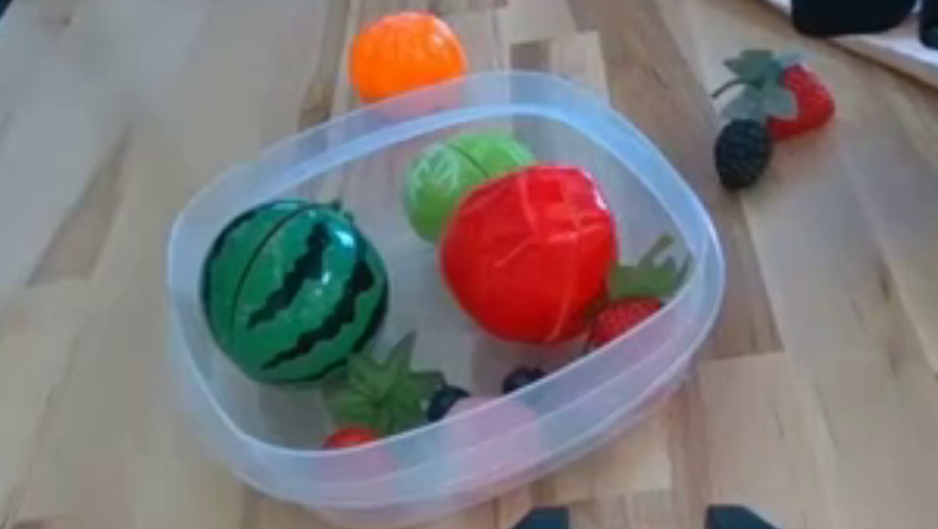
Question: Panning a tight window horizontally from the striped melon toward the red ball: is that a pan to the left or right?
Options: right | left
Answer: right

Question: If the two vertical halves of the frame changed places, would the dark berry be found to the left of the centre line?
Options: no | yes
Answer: yes

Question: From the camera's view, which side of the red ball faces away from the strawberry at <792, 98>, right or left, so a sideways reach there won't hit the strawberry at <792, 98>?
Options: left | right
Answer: left

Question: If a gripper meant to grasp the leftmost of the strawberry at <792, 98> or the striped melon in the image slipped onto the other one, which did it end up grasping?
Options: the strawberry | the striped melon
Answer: the strawberry

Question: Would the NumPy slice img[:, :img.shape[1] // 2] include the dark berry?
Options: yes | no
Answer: no

